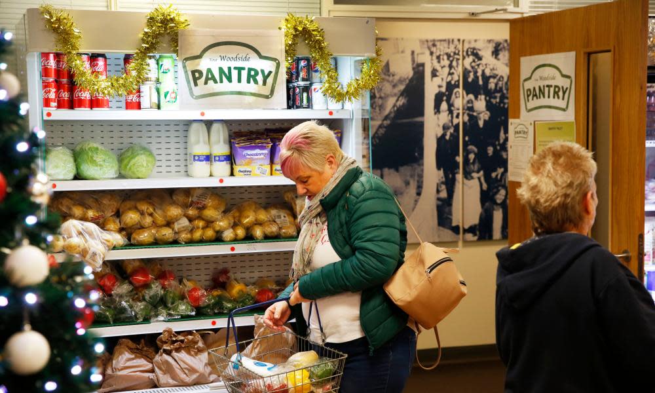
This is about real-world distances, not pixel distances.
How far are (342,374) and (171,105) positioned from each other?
2076mm

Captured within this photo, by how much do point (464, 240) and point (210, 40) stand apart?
265 centimetres

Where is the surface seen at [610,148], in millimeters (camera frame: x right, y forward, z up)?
(1440, 3354, 245)

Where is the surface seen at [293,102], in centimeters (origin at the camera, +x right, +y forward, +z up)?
(-21, 411, 59)

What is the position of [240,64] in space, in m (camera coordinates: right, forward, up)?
(-0.50, 3.79, 0.76)

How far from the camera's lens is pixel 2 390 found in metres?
1.20

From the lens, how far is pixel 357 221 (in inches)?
95.7

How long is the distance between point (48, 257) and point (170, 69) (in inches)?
105

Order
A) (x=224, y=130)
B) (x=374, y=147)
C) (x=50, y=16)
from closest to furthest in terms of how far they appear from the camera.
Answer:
(x=50, y=16)
(x=224, y=130)
(x=374, y=147)

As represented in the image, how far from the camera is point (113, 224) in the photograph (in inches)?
157

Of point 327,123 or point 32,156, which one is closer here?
point 32,156

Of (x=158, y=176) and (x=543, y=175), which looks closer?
(x=543, y=175)

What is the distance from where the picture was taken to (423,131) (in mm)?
5109

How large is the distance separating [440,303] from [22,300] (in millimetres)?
1593

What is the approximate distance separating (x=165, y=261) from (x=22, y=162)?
3.24 metres

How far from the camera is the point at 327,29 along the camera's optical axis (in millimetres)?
3844

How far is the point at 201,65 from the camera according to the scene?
3.74m

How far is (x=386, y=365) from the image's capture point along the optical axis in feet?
8.18

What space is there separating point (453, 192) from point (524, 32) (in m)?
1.72

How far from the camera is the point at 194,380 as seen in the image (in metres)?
3.95

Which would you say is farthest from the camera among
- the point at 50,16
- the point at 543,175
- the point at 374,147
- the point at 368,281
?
the point at 374,147

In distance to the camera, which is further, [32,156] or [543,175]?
[543,175]

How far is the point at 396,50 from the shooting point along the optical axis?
500 centimetres
